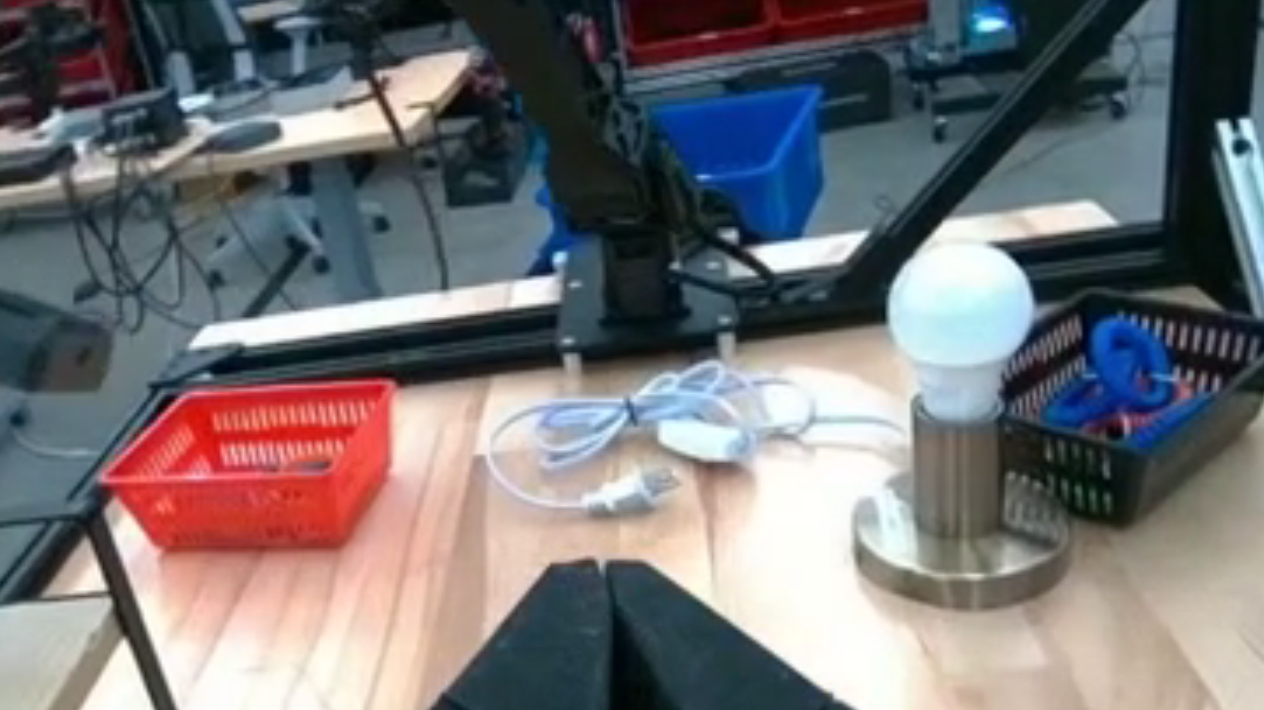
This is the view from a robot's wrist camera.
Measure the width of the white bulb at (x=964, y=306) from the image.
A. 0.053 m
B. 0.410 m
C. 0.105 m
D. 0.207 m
A.
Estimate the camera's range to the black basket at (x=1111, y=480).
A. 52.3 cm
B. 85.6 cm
A.
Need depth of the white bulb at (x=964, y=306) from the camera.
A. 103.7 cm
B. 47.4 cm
B.
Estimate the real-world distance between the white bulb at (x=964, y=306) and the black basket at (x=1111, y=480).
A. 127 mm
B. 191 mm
A.
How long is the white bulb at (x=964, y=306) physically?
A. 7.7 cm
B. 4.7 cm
A.
